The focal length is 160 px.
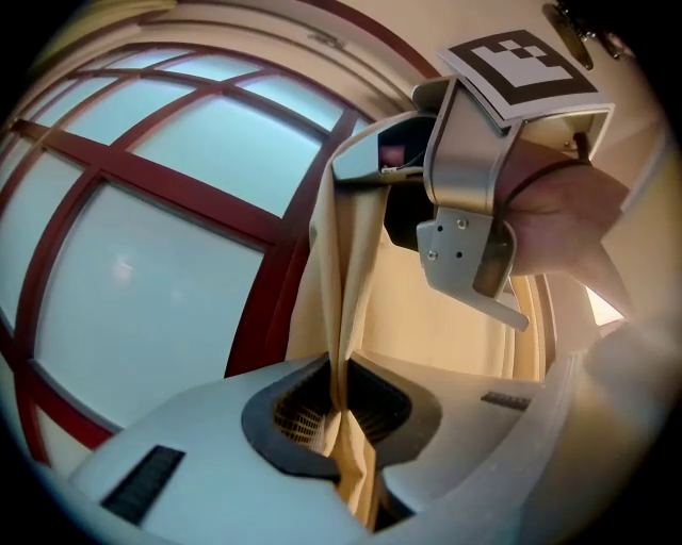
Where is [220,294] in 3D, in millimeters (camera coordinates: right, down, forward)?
(-104, 20, 121)

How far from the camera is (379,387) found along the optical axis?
66 mm

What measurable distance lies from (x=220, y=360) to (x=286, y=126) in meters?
0.344

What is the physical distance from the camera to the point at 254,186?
16.2 centimetres

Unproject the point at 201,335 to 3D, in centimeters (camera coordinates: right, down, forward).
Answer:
(-11.4, 5.4, 10.4)

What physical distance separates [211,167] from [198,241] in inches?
3.72

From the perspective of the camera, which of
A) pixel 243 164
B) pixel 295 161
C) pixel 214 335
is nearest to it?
pixel 214 335

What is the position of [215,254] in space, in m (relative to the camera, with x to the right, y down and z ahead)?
(-0.114, -0.015, 0.126)

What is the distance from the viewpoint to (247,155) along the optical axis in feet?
0.542

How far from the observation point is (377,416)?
0.213 feet

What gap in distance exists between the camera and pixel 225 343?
0.112 metres

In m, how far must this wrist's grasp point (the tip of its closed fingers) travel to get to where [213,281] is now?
0.127

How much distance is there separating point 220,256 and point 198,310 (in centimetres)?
5.2

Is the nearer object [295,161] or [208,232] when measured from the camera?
[208,232]

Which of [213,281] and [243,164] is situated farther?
[243,164]

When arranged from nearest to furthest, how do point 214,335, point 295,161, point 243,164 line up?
point 214,335 → point 243,164 → point 295,161

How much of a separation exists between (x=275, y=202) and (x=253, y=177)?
0.149 feet

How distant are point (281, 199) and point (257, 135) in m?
0.126

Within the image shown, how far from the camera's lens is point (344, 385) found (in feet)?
0.299

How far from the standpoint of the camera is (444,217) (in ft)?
0.236

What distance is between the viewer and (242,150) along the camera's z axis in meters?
0.162

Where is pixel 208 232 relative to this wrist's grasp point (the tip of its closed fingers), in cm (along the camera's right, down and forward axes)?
(-13.1, -9.0, 1.5)

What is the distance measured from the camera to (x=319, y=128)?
0.851ft

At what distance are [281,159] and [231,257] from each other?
0.518 ft

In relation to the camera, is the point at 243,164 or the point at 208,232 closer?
the point at 208,232
